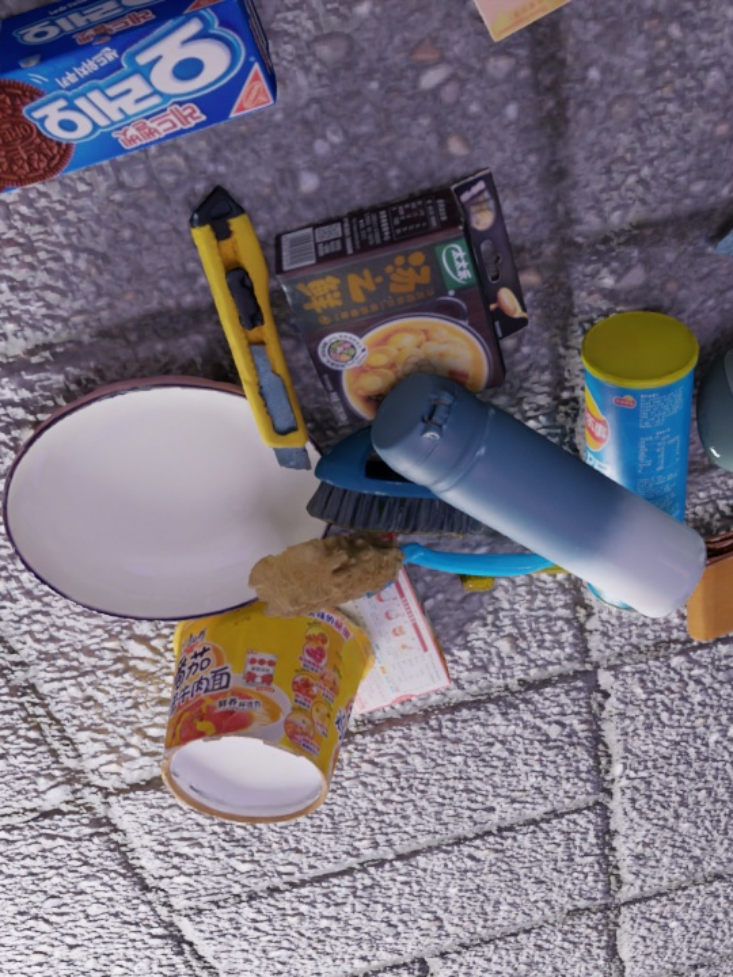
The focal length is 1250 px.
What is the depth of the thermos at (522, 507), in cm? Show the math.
Edges: (382, 400), (696, 585)
Actual span across the line of sight ≈ 21.7 cm
Span in the image = √((696 - 382)² + (585 - 400)²) = 364 px
Distance = focal length × actual span / span in the image = 1250 × 21.7 / 364 = 74.5 cm
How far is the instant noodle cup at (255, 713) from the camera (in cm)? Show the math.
Edges: (257, 603), (257, 823)
Actual span across the line of sight ≈ 14.8 cm
Span in the image = 823 - 603 = 220 px
Distance = focal length × actual span / span in the image = 1250 × 14.8 / 220 = 84.1 cm
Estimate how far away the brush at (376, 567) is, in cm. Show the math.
Edges: (265, 609), (547, 559)
Actual span across the line of sight ≈ 18.8 cm
Span in the image = √((547 - 265)² + (609 - 559)²) = 286 px
Distance = focal length × actual span / span in the image = 1250 × 18.8 / 286 = 82.2 cm
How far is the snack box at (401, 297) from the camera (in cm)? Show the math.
Edges: (299, 335), (515, 266)
Actual span across the line of sight ≈ 12.9 cm
Span in the image = √((515 - 299)² + (335 - 266)²) = 227 px
Distance = focal length × actual span / span in the image = 1250 × 12.9 / 227 = 71.0 cm
